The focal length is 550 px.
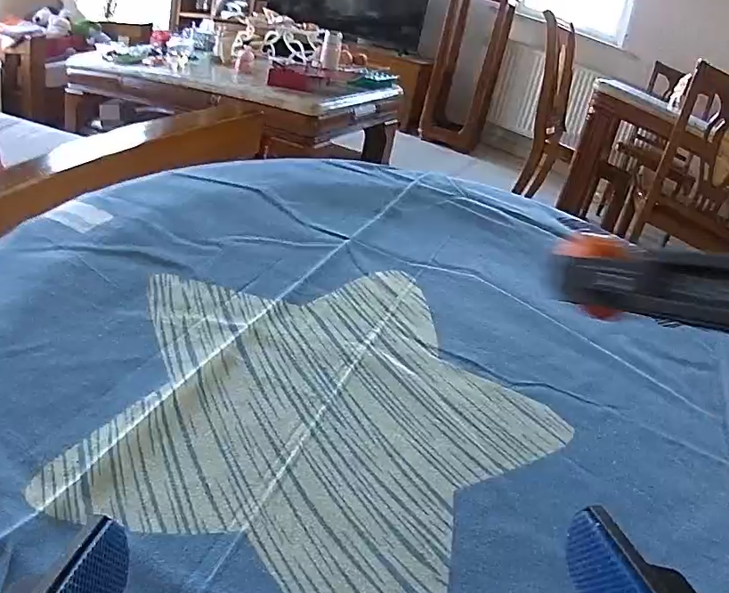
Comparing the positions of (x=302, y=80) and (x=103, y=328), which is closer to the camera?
(x=103, y=328)

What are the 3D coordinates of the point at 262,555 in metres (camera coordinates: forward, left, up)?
(0.158, 0.032, -0.081)

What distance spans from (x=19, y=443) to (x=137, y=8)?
4445 mm

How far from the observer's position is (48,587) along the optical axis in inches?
2.75

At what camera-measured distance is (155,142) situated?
0.920 m

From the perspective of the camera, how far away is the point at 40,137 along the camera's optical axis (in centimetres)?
139.5

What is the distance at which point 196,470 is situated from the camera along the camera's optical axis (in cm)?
18.0

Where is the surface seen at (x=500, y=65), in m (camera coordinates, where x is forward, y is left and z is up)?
(3.202, -0.862, 1.487)

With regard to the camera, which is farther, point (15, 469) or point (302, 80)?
point (302, 80)

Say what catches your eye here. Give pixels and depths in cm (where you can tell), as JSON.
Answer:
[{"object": "wooden sofa", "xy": [2, 190], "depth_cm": 68.4}, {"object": "cluttered coffee table", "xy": [233, 82], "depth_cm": 192.3}, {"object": "pale striped star", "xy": [306, 429], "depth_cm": 20.8}, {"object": "orange", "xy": [593, 249]}]

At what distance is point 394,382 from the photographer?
24.3cm

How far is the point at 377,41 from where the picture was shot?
3.448 m

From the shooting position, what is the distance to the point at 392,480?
19.5 cm

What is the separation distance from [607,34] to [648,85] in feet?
1.467

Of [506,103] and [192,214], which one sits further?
[506,103]

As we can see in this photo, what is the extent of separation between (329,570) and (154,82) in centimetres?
220.1

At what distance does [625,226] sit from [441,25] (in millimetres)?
1976

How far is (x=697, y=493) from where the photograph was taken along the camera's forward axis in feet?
0.697
